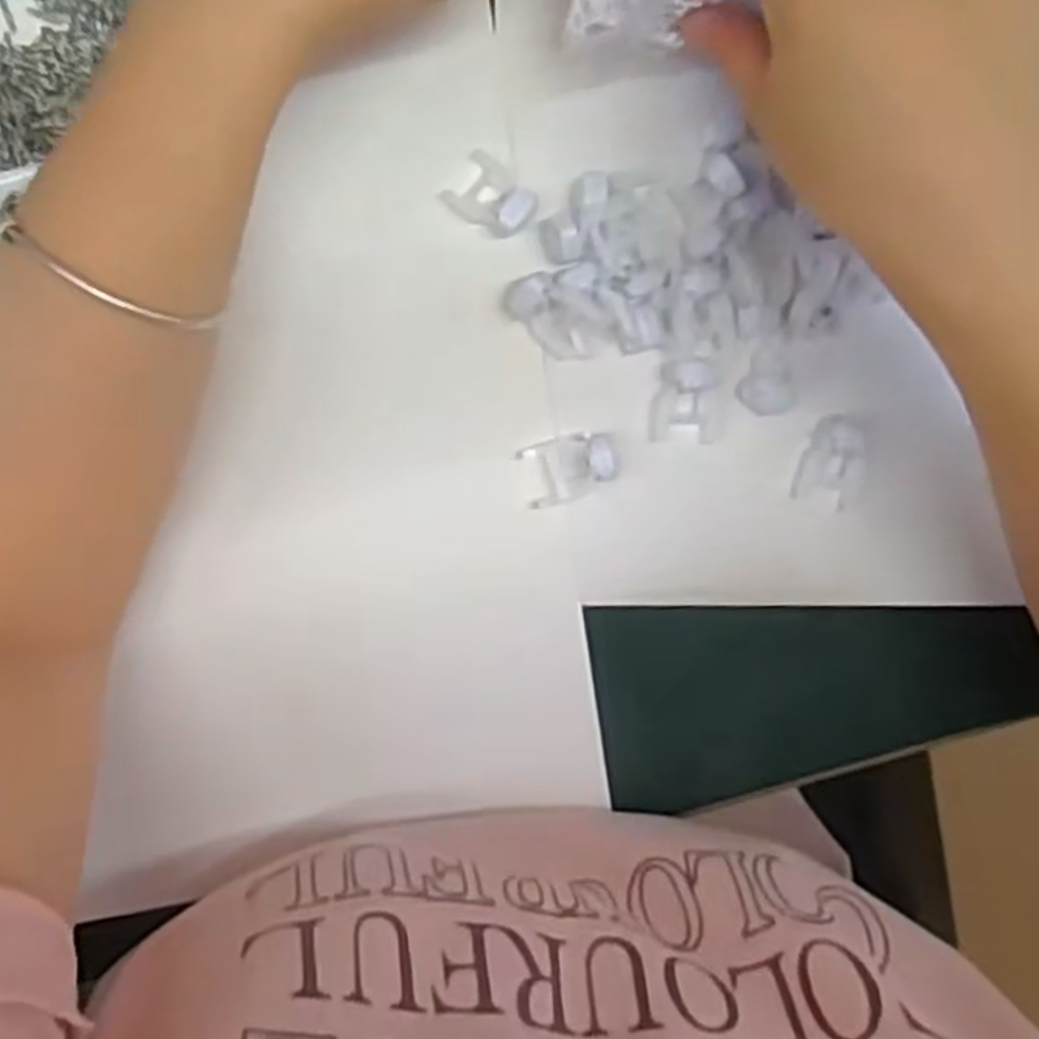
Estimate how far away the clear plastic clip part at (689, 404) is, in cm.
34.4
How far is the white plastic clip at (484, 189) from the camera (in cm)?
33.8
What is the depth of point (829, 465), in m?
0.343
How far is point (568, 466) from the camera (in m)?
0.335
